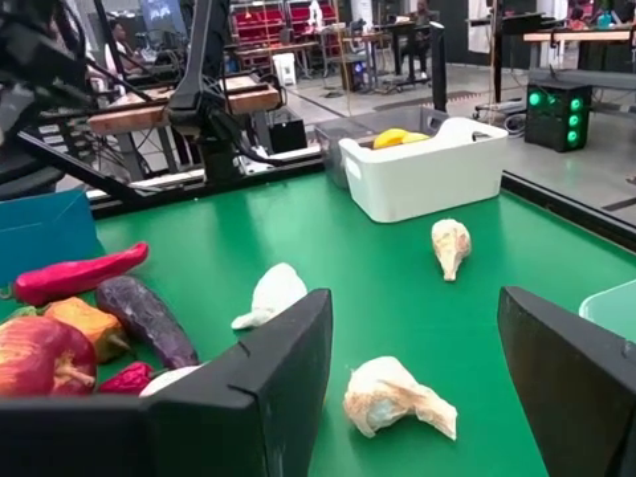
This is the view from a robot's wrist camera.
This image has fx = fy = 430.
To slide the garlic bulb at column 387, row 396 toward the dark purple toy eggplant, which way should I push it, right or left, from the camera's view?
left

Picture a shutter sliding up over the image from the bottom. Which gets covered first: the garlic bulb or the dark purple toy eggplant?
the garlic bulb

If a waterline drawn on the image rose steadily from its bottom edge, which of the dark purple toy eggplant or the garlic bulb would it reach first?
the garlic bulb

Which half of the photo would you search to find the dark purple toy eggplant, left or right?
left

